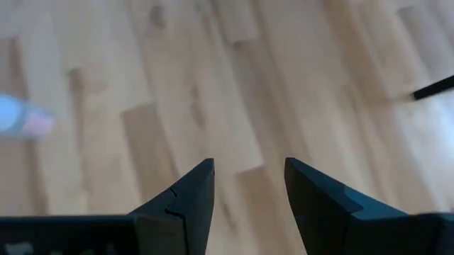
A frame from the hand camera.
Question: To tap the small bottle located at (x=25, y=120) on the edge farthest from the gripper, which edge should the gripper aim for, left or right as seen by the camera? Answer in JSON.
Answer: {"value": "left"}

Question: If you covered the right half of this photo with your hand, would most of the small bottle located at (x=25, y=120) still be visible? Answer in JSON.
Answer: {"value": "yes"}

